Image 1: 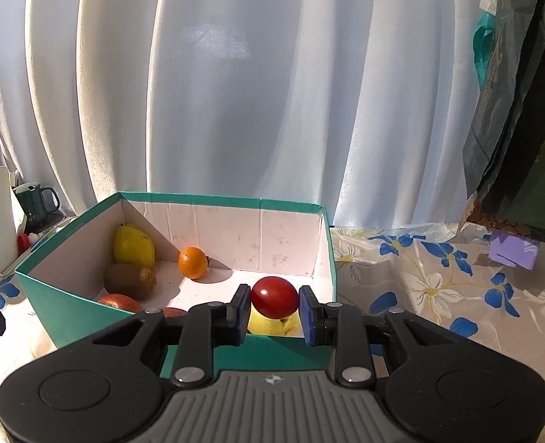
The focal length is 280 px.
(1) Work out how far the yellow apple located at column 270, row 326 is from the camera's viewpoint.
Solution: 24.2 centimeters
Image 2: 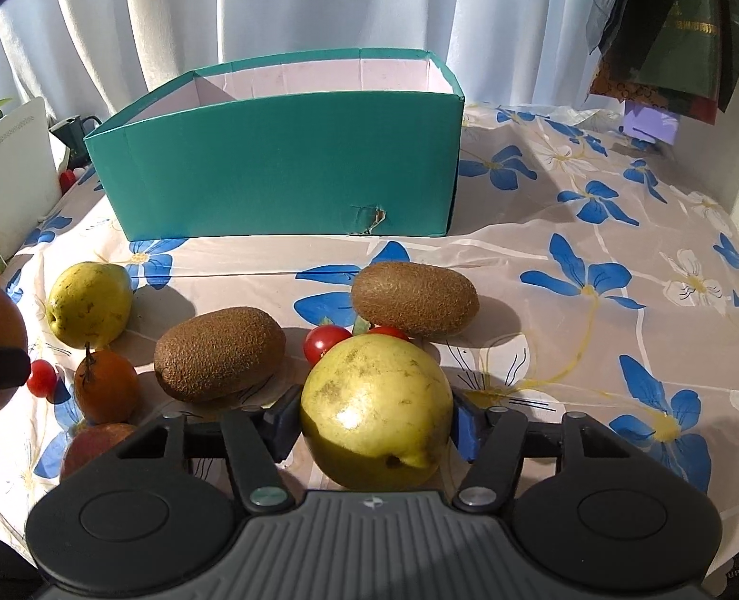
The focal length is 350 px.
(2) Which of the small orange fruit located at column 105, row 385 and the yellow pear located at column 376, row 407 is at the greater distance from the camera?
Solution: the small orange fruit
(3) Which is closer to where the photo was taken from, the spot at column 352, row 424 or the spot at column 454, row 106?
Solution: the spot at column 352, row 424
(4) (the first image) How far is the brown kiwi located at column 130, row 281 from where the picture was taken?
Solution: 30.6 centimeters
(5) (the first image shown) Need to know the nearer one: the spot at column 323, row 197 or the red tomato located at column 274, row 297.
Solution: the red tomato located at column 274, row 297
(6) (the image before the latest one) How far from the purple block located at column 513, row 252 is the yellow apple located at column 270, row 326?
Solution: 34.6 centimeters
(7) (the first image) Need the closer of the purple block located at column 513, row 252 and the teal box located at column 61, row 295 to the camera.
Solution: the teal box
